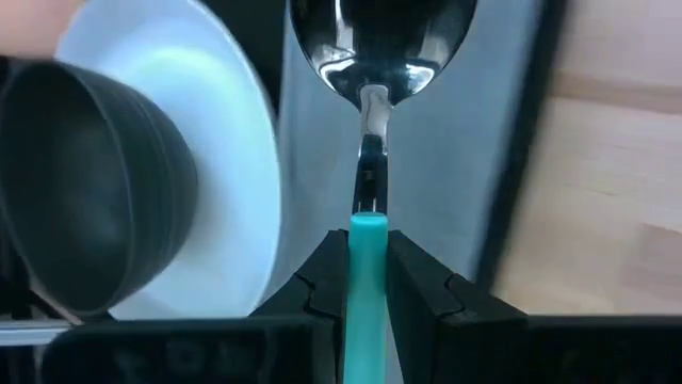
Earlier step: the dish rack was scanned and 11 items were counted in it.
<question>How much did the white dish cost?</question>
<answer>I can't tell the white dish's price from a photo.</answer>
<question>Please tell me the depth of the teal-handled steel spoon located at column 371, row 127 as seen from the camera. Measure in cm. Tell me briefly.</question>
<answer>Approximately 10.1 centimeters.</answer>
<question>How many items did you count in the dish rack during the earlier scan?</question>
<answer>I counted 11 items in the dish rack.</answer>
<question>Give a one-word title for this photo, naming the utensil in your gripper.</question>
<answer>Spoon</answer>
<question>From the camera's point of view, which is nearer: the surface at column 294, row 150 or the surface at column 501, row 226? Tell me briefly.</question>
<answer>It's the surface at column 501, row 226.</answer>
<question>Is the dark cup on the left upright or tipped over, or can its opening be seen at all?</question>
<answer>The dark cup's opening can be seen, and it looks tipped on its side against the white dish.</answer>
